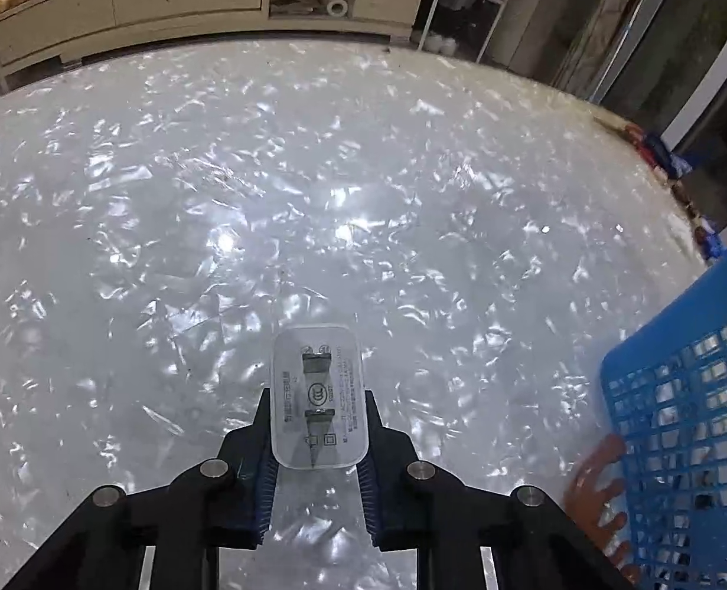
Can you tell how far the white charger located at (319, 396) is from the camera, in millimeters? about 87 millimeters
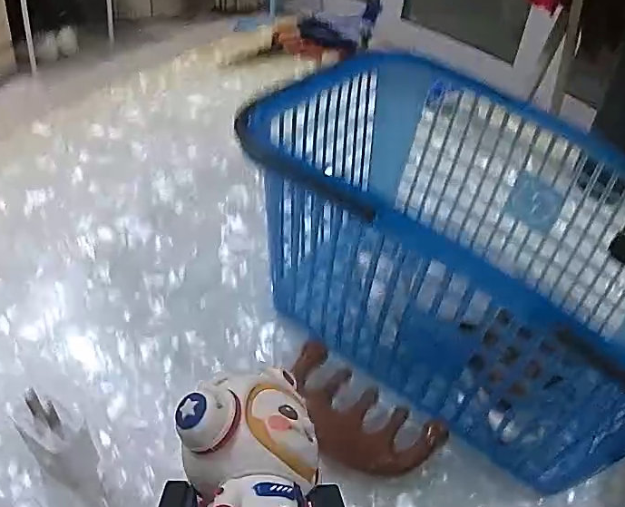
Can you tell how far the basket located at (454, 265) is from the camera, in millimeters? about 224 millimeters
